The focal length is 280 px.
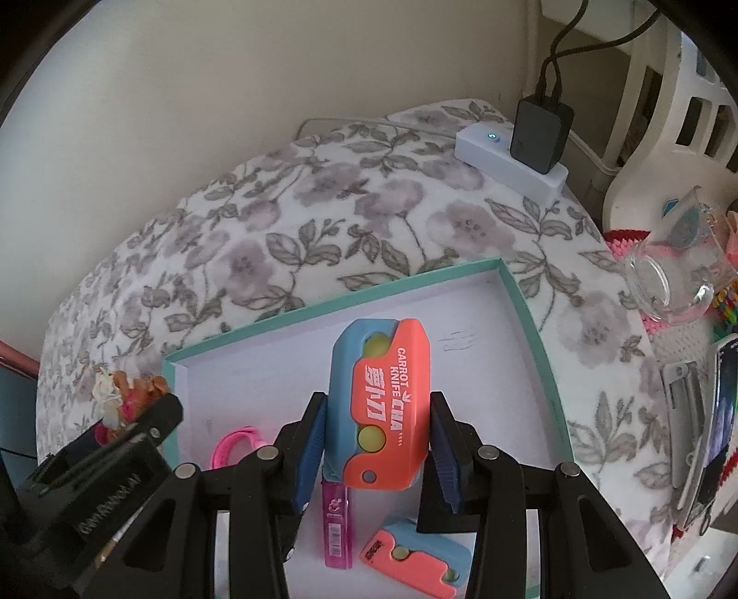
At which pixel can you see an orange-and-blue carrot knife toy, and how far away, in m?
[380, 410], 0.102 m

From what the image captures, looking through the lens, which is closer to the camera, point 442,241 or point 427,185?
point 442,241

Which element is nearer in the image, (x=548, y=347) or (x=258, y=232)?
(x=548, y=347)

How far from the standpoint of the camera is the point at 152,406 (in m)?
0.112

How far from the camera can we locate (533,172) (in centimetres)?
20.1

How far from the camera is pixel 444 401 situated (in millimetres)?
104

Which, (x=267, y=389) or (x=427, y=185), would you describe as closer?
(x=267, y=389)

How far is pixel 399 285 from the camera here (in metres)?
0.187

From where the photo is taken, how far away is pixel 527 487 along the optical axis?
0.205ft

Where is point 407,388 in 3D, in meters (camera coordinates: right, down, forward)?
(0.013, 0.024, 0.104)

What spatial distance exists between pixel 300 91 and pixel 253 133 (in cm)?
9.6

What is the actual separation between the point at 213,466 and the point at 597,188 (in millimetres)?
500

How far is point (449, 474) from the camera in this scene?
0.246ft

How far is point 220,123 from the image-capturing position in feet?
0.959

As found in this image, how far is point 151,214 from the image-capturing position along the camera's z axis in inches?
14.61

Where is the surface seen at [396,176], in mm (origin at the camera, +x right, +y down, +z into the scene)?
(23, -152, 262)

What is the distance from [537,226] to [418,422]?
8.35 inches

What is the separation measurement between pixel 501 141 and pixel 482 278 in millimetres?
160
